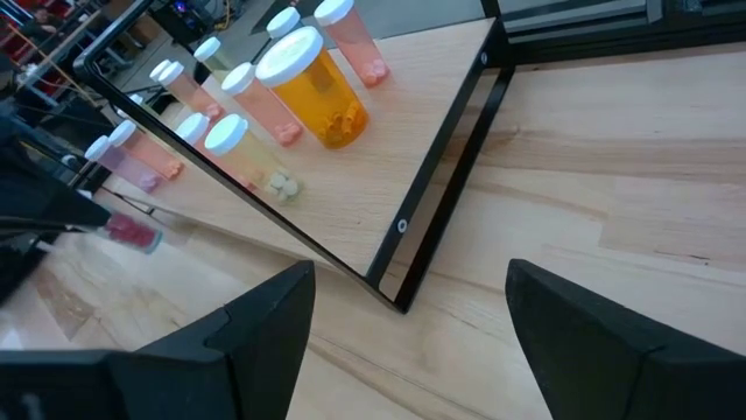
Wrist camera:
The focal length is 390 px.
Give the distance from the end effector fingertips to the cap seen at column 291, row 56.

The cap seen at column 291, row 56 is 14 cm away.

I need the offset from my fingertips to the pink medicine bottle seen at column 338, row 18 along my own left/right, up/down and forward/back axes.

Move 3 cm to the left, 8 cm up and 14 cm forward.

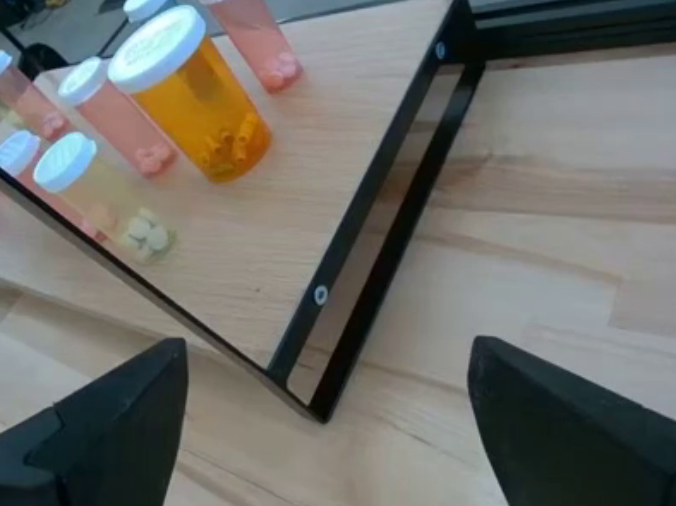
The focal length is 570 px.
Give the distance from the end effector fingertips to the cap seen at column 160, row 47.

The cap seen at column 160, row 47 is 14 cm away.

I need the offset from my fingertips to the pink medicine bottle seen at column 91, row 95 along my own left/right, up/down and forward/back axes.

Move 9 cm to the left, 4 cm up and 15 cm forward.

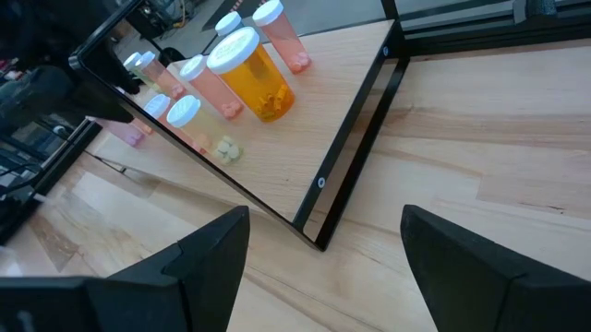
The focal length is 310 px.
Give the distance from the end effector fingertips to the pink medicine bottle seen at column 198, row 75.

The pink medicine bottle seen at column 198, row 75 is 18 cm away.

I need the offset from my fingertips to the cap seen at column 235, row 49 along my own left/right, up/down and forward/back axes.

Move 5 cm to the left, 6 cm up and 12 cm forward.

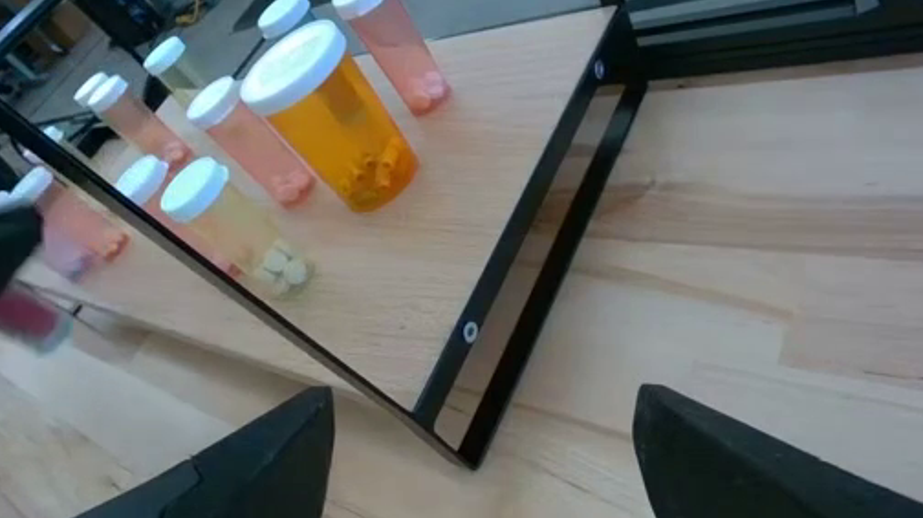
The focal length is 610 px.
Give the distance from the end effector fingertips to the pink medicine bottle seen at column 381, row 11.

The pink medicine bottle seen at column 381, row 11 is 17 cm away.

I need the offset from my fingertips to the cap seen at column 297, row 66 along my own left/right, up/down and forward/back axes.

Move 5 cm to the left, 6 cm up and 11 cm forward.

